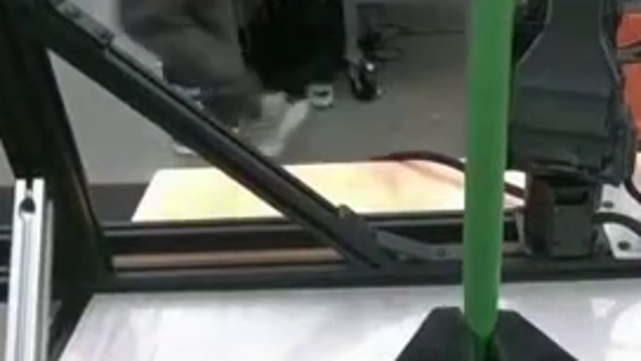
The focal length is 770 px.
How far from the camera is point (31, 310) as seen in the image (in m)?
0.522

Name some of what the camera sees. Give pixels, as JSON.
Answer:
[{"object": "green flower stem", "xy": [484, 62]}]

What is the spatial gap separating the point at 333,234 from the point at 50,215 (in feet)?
0.635

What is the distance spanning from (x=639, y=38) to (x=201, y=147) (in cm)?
163.6

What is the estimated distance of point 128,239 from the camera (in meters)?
0.619

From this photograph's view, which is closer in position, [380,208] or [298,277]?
[298,277]

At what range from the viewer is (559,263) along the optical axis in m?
0.540

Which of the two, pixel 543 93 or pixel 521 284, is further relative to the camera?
pixel 521 284

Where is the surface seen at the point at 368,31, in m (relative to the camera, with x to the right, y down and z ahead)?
(0.197, -0.576, 2.988)

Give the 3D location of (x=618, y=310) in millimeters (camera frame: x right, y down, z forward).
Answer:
(208, 91, 509)

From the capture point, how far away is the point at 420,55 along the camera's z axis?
9.868ft

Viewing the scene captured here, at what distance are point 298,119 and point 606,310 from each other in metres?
2.171

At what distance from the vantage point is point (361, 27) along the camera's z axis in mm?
2889

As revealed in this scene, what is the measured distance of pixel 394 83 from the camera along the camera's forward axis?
2.814m

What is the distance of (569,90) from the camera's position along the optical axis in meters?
0.463

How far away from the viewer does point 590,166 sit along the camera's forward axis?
1.607 ft

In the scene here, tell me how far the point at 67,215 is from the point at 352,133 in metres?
1.981
